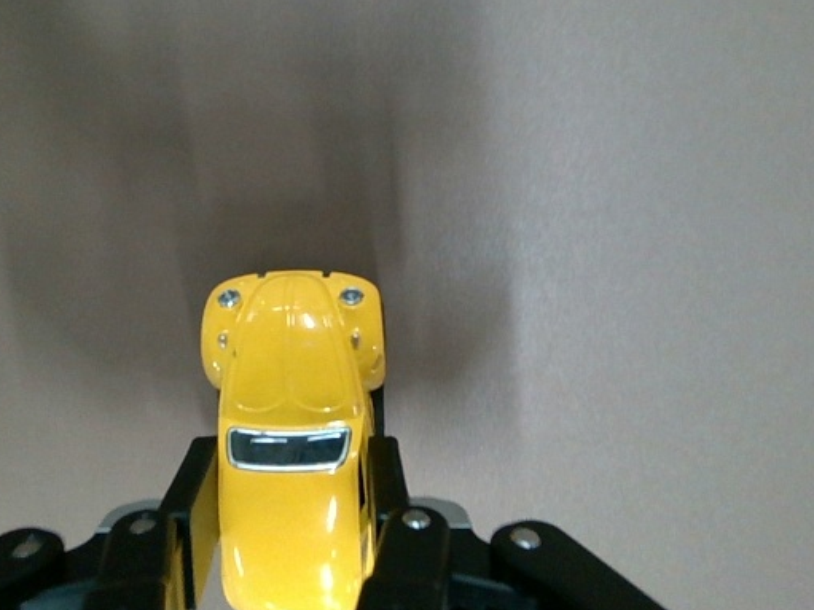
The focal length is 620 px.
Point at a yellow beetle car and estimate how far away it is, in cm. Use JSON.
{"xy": [292, 338], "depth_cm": 14.3}
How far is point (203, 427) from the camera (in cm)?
17.3
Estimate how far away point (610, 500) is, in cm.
16.7
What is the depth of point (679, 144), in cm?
15.0
